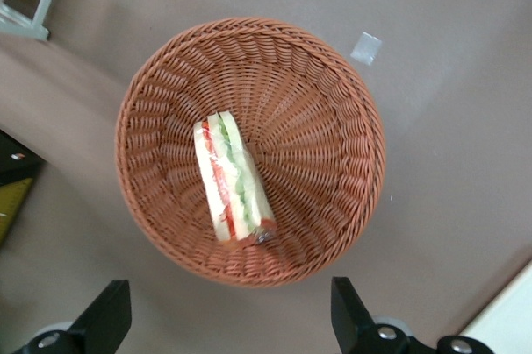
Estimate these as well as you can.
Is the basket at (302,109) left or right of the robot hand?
That's right.
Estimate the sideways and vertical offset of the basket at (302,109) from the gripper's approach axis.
Move the gripper 69 millimetres right and 70 millimetres up.
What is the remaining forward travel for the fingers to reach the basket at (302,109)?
About 241 millimetres.
